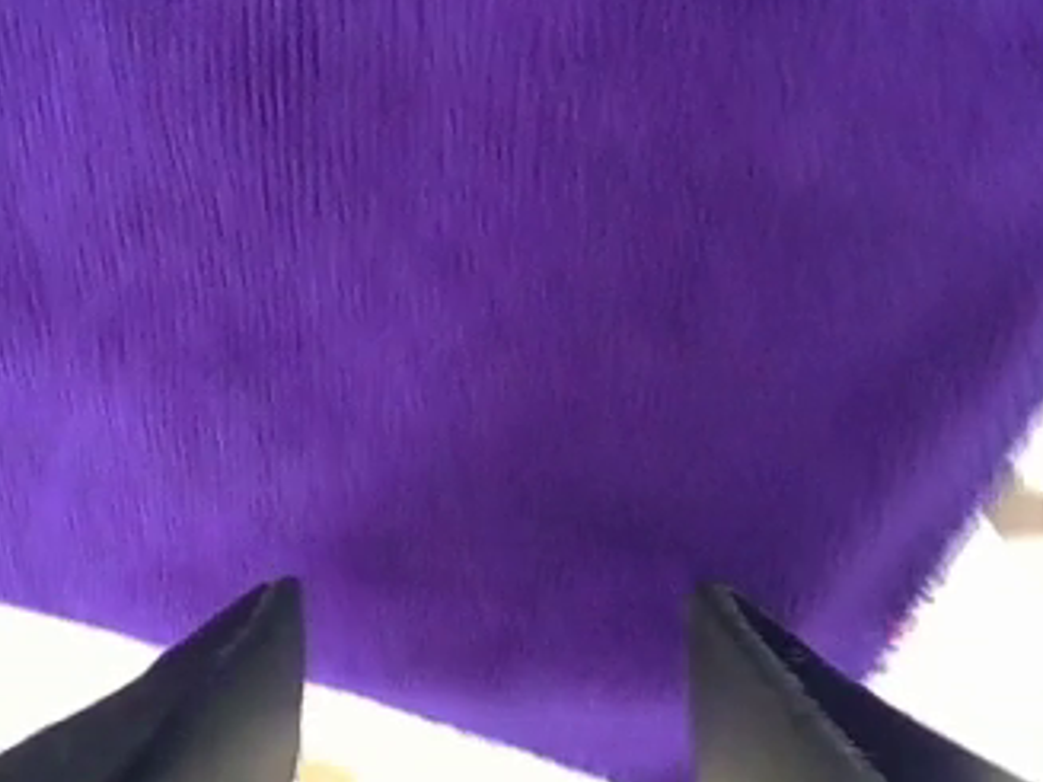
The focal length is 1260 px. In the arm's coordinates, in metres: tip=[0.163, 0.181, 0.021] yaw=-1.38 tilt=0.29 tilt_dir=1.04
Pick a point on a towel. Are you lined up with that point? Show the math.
Towel: pixel (511, 161)
Spot straight below the gripper: (517, 529)
Offset right in the picture ≈ 0.000 m
Offset up in the picture ≈ 0.051 m
Picture right, in the arm's axes = (cos(yaw), sin(yaw)) = (cos(-1.38), sin(-1.38)) = (0.190, -0.982)
Picture up, in the arm's axes = (-sin(yaw), cos(yaw)) = (0.982, 0.190)
Move = offset right × picture right + offset up × picture up = 0.000 × (0.190, -0.982) + 0.051 × (0.982, 0.190) = (0.050, 0.010) m
Target = tip + move = (0.163, 0.181) + (0.050, 0.010) = (0.213, 0.191) m
Length of the move = √(0.050² + 0.010²) = 0.051 m
Lined up (within 0.02 m)? 0.051 ≥ 0.02, so no
